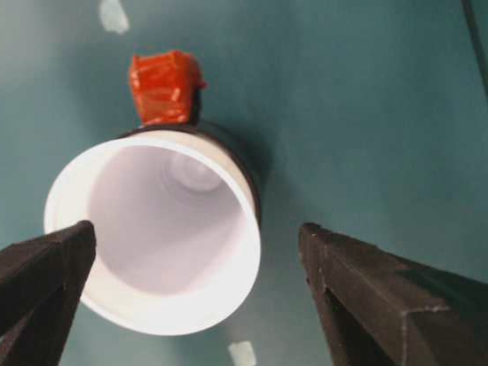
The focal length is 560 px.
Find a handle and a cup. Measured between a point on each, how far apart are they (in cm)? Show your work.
Handle: pixel (164, 87), depth ≈ 21.2 cm
Cup: pixel (161, 240), depth ≈ 25.2 cm
Gap in the image plane ≈ 5.9 cm
Depth gap = 25.2 − 21.2 = 4.0 cm
Total distance = √(gap in the image plane² + depth gap²) = √(5.9² + 4.0²) = 7.1 cm
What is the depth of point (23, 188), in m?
0.29
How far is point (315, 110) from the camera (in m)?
0.27
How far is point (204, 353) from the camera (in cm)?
30.4
